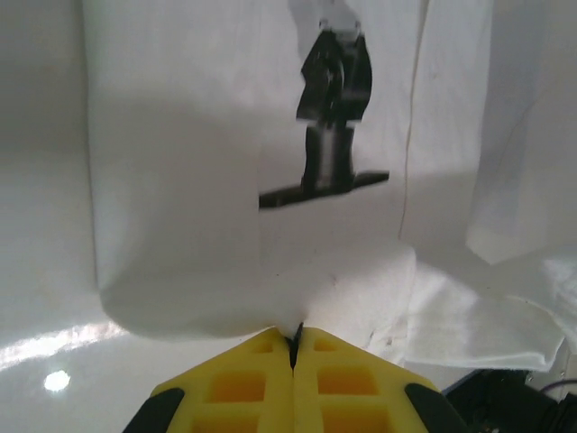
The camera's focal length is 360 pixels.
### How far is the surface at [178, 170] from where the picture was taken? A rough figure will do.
About 7 in

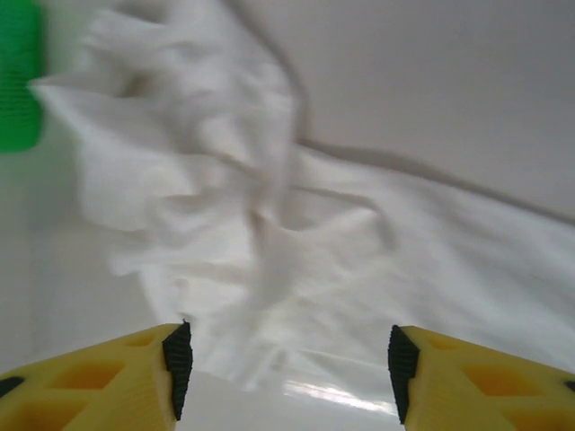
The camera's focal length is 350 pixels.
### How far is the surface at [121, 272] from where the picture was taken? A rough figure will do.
About 13 in

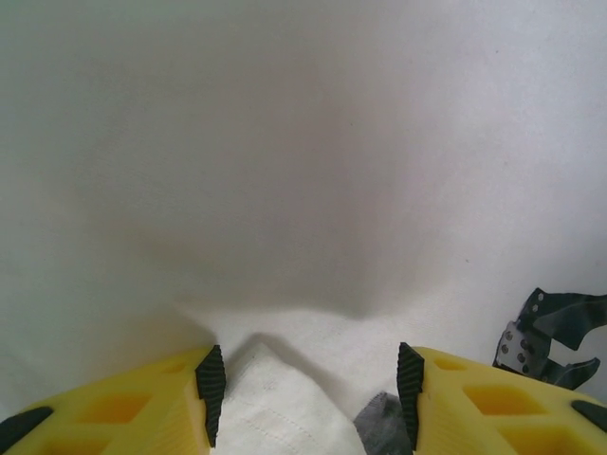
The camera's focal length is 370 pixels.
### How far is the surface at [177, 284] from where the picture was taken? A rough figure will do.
About 3 in

